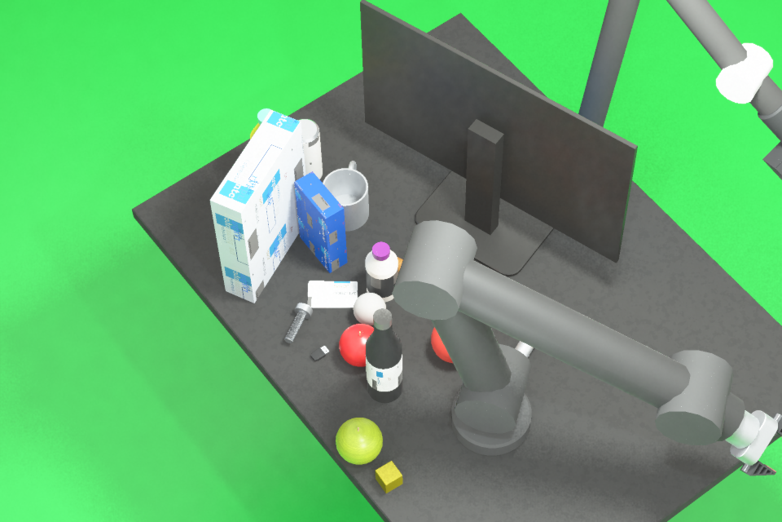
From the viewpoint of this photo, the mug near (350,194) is 3.2 meters away.
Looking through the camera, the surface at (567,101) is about 4.2 meters away.
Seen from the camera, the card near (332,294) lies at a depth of 3.1 meters.
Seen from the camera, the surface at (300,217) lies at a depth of 3.1 meters.
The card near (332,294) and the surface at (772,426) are 0.8 meters apart.
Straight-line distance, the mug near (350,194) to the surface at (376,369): 0.4 meters.
